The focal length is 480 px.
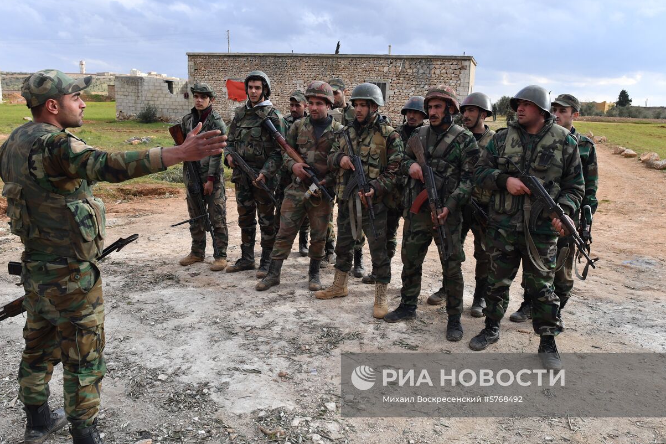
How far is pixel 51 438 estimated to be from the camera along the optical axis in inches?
117

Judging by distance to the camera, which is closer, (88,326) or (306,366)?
(88,326)

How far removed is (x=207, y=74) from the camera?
23.5m

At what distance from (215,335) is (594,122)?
4614 cm

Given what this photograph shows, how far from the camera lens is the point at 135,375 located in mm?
3595

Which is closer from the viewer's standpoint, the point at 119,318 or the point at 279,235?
the point at 119,318

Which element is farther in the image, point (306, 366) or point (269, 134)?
point (269, 134)

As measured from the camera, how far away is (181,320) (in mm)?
4506

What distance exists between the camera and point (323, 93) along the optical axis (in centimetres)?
504

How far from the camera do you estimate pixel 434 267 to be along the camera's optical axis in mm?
6313

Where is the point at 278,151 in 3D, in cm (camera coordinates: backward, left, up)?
(-574, 65, 84)

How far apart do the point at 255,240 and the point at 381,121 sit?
274 centimetres

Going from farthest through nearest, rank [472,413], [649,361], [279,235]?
[279,235], [649,361], [472,413]

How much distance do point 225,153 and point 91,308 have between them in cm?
318

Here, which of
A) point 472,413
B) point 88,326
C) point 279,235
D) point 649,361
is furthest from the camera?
point 279,235

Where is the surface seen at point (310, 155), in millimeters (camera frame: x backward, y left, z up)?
(-5322, 244, 734)

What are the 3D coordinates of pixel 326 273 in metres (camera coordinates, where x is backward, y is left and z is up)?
(-6.08, 0.08, -0.65)

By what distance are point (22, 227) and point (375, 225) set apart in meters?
3.02

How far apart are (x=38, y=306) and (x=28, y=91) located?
1161mm

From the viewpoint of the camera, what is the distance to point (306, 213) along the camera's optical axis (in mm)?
5439

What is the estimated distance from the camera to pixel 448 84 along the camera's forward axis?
20.3 m

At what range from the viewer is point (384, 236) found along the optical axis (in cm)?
478

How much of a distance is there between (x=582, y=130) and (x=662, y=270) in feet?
85.4
